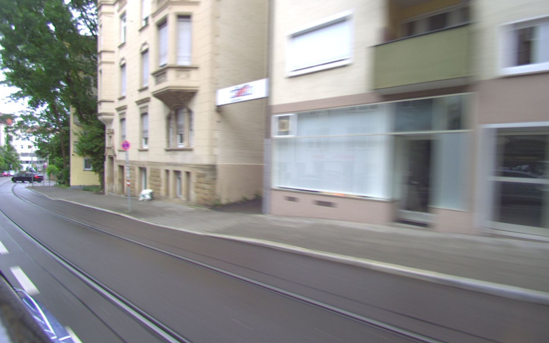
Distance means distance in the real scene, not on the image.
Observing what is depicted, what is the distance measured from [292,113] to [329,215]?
3.34 metres

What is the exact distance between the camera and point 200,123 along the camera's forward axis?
12683 mm

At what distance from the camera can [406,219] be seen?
7.82m

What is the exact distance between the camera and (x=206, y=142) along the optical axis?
12.4 m

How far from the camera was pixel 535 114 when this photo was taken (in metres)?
5.58

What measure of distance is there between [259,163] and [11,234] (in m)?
9.62

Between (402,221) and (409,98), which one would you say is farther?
(402,221)

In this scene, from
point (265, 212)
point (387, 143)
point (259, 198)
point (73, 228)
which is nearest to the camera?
point (387, 143)

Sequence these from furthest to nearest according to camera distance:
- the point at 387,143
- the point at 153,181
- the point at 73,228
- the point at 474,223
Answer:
the point at 153,181, the point at 73,228, the point at 387,143, the point at 474,223

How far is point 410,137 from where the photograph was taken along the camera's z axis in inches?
309

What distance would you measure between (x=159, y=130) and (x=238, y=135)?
5.16m

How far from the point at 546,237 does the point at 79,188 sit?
37.2m

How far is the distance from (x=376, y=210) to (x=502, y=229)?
2.57 meters

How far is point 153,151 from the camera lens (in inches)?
639

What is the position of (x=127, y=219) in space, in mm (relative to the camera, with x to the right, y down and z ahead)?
(-5446, 1735, 10571)

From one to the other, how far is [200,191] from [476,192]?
993cm

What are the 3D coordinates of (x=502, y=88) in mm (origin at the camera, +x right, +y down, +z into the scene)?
(4578, -1634, 5865)

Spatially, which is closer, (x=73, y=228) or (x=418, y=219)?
(x=418, y=219)

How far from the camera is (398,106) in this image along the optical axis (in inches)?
286

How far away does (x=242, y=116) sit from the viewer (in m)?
13.6

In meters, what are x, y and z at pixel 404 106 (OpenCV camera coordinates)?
(3.20, -1.58, 7.16)

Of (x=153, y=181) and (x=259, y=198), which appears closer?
(x=259, y=198)

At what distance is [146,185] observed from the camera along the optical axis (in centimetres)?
1679
